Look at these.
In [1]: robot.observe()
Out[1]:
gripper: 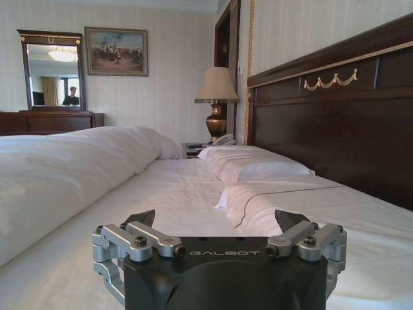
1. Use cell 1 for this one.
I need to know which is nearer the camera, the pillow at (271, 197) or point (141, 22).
The pillow at (271, 197)
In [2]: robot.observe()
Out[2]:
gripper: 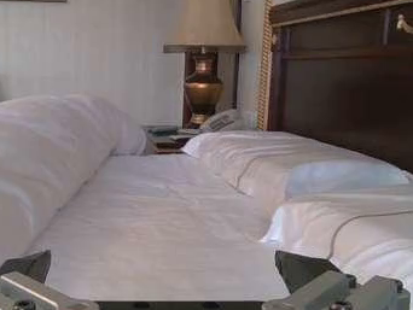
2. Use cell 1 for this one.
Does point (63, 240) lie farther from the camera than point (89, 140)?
Nope
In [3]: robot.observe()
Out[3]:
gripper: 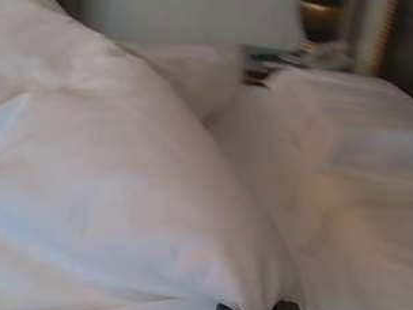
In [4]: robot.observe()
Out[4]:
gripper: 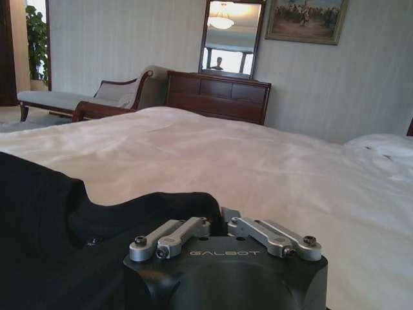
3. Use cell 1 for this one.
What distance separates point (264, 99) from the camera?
About 173.5 centimetres
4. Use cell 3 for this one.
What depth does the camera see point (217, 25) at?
About 371.3 centimetres
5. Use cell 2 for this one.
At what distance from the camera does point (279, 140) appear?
About 165.5 centimetres
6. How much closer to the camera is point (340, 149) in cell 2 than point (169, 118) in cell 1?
212.3 centimetres
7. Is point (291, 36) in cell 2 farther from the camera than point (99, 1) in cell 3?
Nope
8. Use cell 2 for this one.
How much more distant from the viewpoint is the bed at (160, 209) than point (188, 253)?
About 28.2 centimetres
